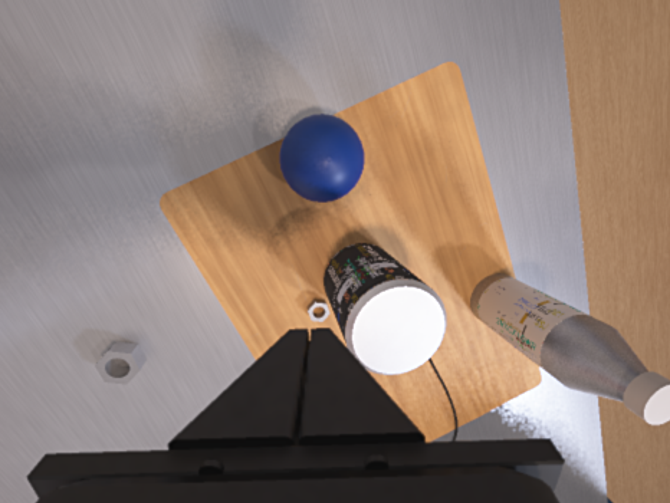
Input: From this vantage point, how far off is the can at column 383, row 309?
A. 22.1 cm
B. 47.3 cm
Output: A.
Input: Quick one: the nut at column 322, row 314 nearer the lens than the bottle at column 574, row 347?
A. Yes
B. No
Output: B.
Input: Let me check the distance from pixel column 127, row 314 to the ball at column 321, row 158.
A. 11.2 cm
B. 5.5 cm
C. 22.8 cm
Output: C.
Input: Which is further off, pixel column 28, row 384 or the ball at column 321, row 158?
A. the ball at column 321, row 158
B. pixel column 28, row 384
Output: B.
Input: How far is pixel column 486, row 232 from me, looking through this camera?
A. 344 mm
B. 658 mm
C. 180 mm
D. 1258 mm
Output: A.
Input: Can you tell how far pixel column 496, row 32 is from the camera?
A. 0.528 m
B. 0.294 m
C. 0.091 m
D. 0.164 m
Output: B.
